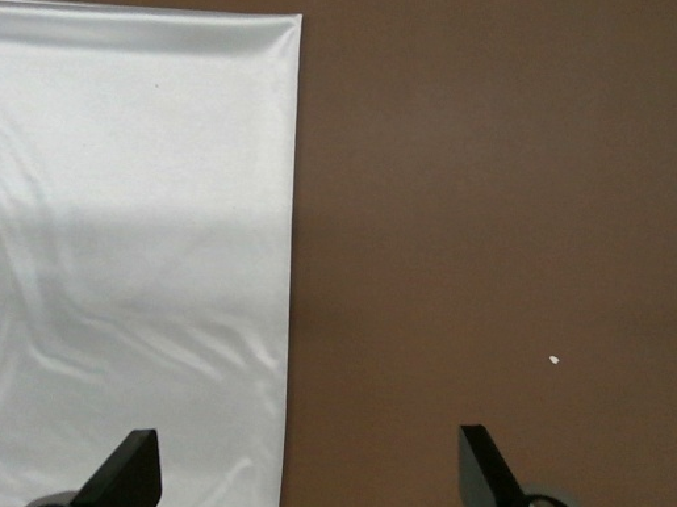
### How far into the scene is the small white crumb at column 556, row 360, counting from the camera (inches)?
approx. 22.4 in

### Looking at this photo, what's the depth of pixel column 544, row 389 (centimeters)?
approx. 57.4 cm

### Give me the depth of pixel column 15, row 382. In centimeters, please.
approx. 58.2 cm

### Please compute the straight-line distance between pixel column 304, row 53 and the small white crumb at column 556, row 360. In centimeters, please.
approx. 43.5 cm

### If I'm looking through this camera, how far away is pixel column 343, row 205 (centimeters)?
approx. 54.9 cm

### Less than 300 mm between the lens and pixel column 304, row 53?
nope

